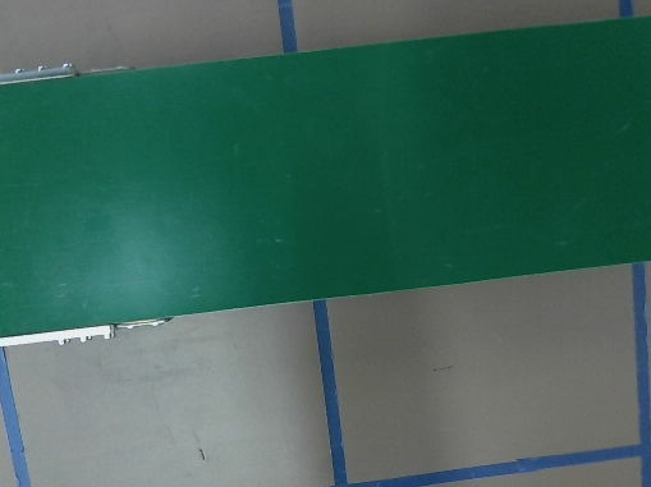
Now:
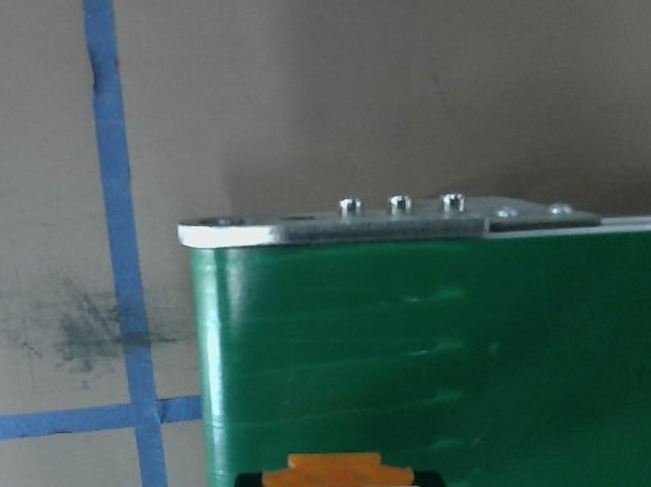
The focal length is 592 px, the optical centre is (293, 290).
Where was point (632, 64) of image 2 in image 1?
[218, 10]
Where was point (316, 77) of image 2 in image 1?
[46, 32]
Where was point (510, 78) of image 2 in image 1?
[150, 23]
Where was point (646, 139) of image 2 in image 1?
[234, 50]
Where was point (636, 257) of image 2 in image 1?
[155, 84]
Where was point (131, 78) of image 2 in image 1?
out of view
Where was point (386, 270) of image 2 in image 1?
[34, 97]
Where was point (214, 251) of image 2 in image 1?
out of view
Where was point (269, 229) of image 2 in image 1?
out of view
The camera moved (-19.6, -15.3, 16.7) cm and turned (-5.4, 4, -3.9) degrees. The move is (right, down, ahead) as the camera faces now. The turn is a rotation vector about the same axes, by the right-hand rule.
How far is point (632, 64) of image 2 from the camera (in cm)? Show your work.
In image 1: (218, 10)
Lens distortion: small
Without the rotation = (218, 10) rotated by (5.4, -4, 3.9) degrees = (193, -71)
Parallax in x = 193 - 632 = -439 px
Pixels from centre = 193 - 293 = -100 px
Depth = (focal length * move right - pixels from centre * move ahead) / parallax = (592 * (-19.6) - (-100) * 16.7) / (-439) = (-11603.2 - (-1670)) / (-439) = -9933.2 / (-439) = 22.6 cm
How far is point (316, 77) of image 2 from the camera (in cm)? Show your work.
In image 1: (46, 32)
Lens distortion: small
Without the rotation = (46, 32) rotated by (5.4, -4, 3.9) degrees = (4, -67)
Parallax in x = 4 - 316 = -312 px
Pixels from centre = 4 - 293 = -289 px
Depth = (focal length * move right - pixels from centre * move ahead) / parallax = (592 * (-19.6) - (-289) * 16.7) / (-312) = (-11603.2 - (-4826.3)) / (-312) = -6776.9 / (-312) = 21.7 cm
